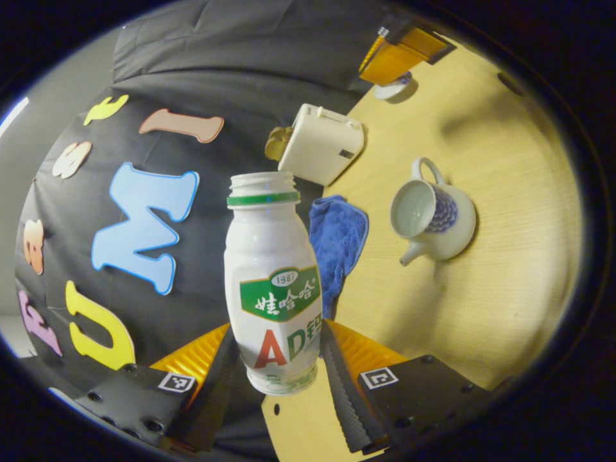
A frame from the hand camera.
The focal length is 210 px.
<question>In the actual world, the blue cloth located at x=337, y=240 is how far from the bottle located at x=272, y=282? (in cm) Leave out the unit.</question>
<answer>34.5</answer>
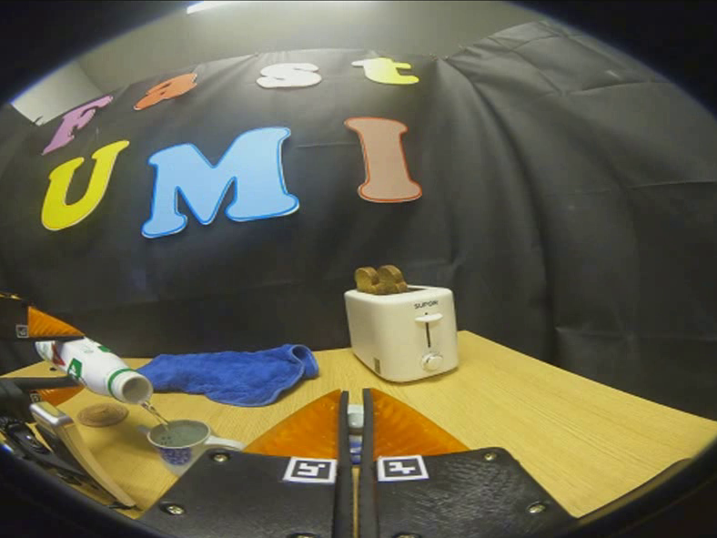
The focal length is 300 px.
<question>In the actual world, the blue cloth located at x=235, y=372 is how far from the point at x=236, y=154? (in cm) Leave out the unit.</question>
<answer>51.1</answer>
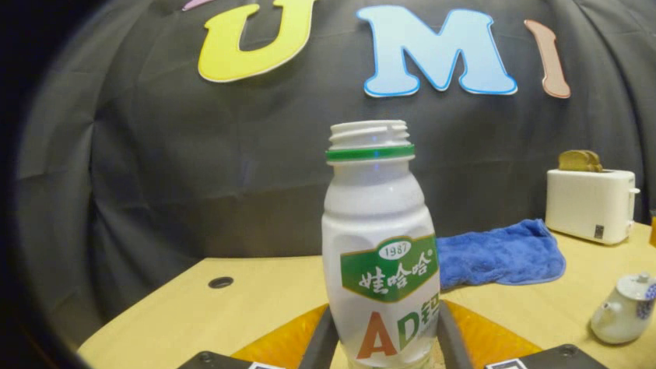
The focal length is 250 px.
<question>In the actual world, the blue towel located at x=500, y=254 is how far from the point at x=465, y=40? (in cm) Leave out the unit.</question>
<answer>52.2</answer>
